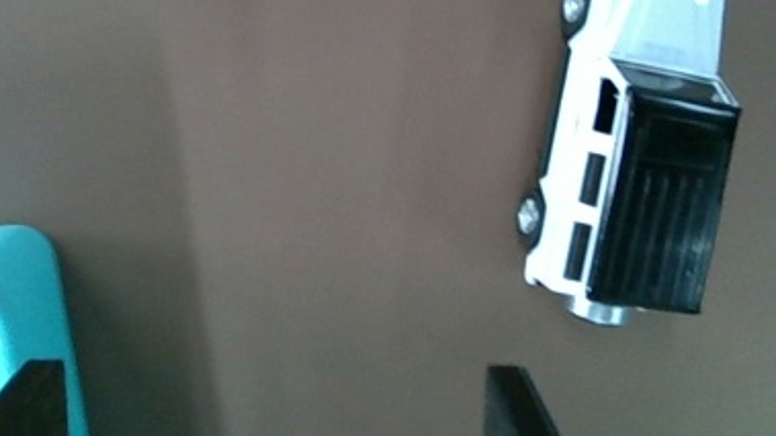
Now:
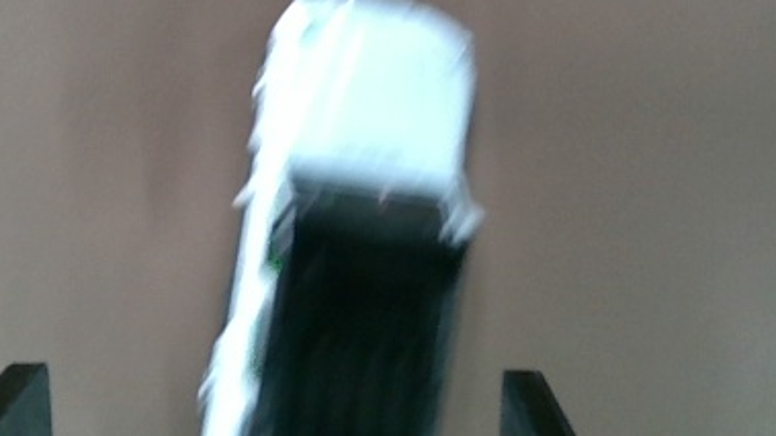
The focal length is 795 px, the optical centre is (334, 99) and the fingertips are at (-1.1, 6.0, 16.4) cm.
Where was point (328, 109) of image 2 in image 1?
[637, 23]
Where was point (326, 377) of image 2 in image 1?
[647, 200]
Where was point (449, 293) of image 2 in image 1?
[728, 149]
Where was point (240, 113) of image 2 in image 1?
[548, 26]
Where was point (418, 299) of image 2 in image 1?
[708, 152]
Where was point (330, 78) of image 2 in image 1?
[638, 3]
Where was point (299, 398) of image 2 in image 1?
[630, 212]
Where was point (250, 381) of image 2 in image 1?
[593, 201]
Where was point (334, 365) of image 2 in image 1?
[653, 193]
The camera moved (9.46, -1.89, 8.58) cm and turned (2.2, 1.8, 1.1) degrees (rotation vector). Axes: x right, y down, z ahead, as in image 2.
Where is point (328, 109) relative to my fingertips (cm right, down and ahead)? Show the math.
In image 1: (637, 23)
Lens distortion: small
Corrected for the turn = (637, 23) rotated by (-2.2, -1.8, -1.1) degrees = (607, 49)
Parallax in x = 607 - 328 = 279 px
Pixels from centre = 607 - 334 = 273 px
Depth = (focal length * move right - pixels from centre * move ahead) / parallax = (795 * 9.46 - 273 * 8.58) / 279 = (7520.7 - 2342.34) / 279 = 5178.36 / 279 = 18.6 cm
Right of the camera = (x - centre x) * depth / focal length = (328 - 334) * 18.6 / 795 = -0.1 cm
Down from the camera = (y - centre y) * depth / focal length = (109 - 99) * 18.6 / 795 = 0.2 cm
From the fingertips = (right, down, depth) - fingertips = (-0.1, 0.2, 18.6) - (-1.1, 6.0, 16.4) = (1.0, -5.8, 2.2) cm
Between the fingers? no
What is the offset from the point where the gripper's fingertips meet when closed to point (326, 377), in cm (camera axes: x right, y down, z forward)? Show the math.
In image 1: (647, 200)
Lens distortion: small
Corrected for the turn = (647, 200) rotated by (-2.2, -1.8, -1.1) degrees = (622, 224)
Parallax in x = 622 - 326 = 296 px
Pixels from centre = 622 - 334 = 288 px
Depth = (focal length * move right - pixels from centre * move ahead) / parallax = (795 * 9.46 - 288 * 8.58) / 296 = (7520.7 - 2471.04) / 296 = 5049.66 / 296 = 17.1 cm
Right of the camera = (x - centre x) * depth / focal length = (326 - 334) * 17.1 / 795 = -0.2 cm
Down from the camera = (y - centre y) * depth / focal length = (377 - 99) * 17.1 / 795 = 6.0 cm
From the fingertips = (right, down, depth) - fingertips = (-0.2, 6.0, 17.1) - (-1.1, 6.0, 16.4) = (0.9, 0.0, 0.7) cm
Between the fingers? maybe
